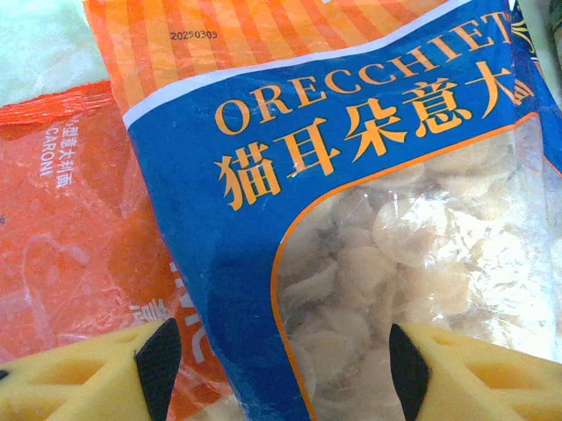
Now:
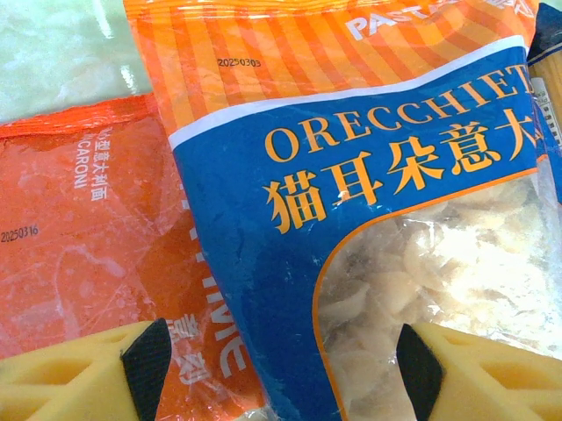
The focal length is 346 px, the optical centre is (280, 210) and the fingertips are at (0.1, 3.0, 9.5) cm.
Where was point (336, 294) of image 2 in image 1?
[296, 272]
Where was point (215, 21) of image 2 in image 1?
out of view
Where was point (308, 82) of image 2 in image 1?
[266, 49]
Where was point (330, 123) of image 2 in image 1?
[283, 90]
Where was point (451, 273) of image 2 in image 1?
[420, 245]
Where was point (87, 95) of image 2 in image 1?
[63, 83]
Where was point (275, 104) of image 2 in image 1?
[226, 75]
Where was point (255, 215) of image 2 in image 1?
[208, 192]
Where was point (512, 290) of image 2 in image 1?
[487, 262]
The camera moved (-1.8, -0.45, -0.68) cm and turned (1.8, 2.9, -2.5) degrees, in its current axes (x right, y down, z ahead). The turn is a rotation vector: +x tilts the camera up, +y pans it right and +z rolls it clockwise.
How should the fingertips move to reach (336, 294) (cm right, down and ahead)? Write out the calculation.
Same point in image 1: (296, 272)
Lens distortion: small
With the camera's turn undone = (296, 272) rotated by (-1.8, -2.9, 2.5) degrees = (276, 283)
Shift in x = 276 − 336 = -60 px
Pixels from centre = 276 − 280 = -4 px
Depth = (focal length × move right − pixels from centre × move ahead) ÷ shift = (346 × (-1.8) − (-4) × (-0.68)) ÷ (-60) = (-622.8 − 2.72) ÷ (-60) = -625.52 ÷ (-60) = 10.4 cm
Right of the camera = (x − centre x) × depth ÷ focal length = (336 − 280) × 10.4 ÷ 346 = 1.7 cm
Down from the camera = (y − centre y) × depth ÷ focal length = (294 − 210) × 10.4 ÷ 346 = 2.5 cm
Offset = (right, down, depth) − fingertips = (1.7, 2.5, 10.4) − (0.1, 3.0, 9.5) = (1.6, -0.5, 0.9) cm
Between the fingers? maybe
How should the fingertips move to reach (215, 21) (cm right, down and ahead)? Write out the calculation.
Same point in image 1: out of view, so can't triangulate
Depth by eye ≈ 13.2 cm
Right of the camera = (x − centre x) × depth ÷ focal length = (215 − 280) × 13.2 ÷ 346 = -2.5 cm
Down from the camera = (y − centre y) × depth ÷ focal length = (21 − 210) × 13.2 ÷ 346 = -7.2 cm
Offset = (right, down, depth) − fingertips = (-2.5, -7.2, 13.2) − (0.1, 3.0, 9.5) = (-2.6, -10.2, 3.7) cm
Between the fingers? no
